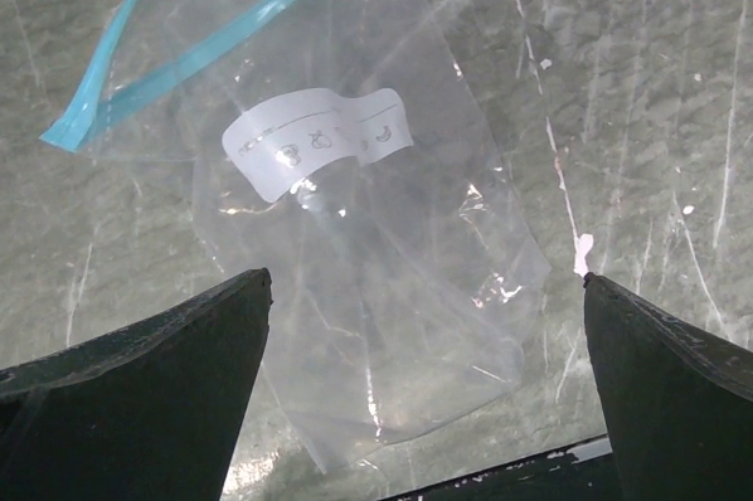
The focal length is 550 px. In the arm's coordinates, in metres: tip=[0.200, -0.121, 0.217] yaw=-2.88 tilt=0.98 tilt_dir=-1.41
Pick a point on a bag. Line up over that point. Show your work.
Bag: pixel (344, 111)
Spot straight below the gripper: (392, 270)
Gap right in the image ≈ -0.029 m
Gap up in the image ≈ 0.081 m
Image right, in the arm's axes = (cos(yaw), sin(yaw)) = (cos(-2.88), sin(-2.88)) = (-0.966, -0.259)
Image up, in the arm's axes = (-sin(yaw), cos(yaw)) = (0.259, -0.966)
Move = gap right · image right + gap up · image up = -0.029 · (-0.966, -0.259) + 0.081 · (0.259, -0.966) = (0.049, -0.071) m
New position = tip + move = (0.200, -0.121) + (0.049, -0.071) = (0.249, -0.192) m
Length of the move = √(0.049² + (-0.071)²) = 0.086 m
Already lined up (within 0.02 m)? 0.086 ≥ 0.02, so no
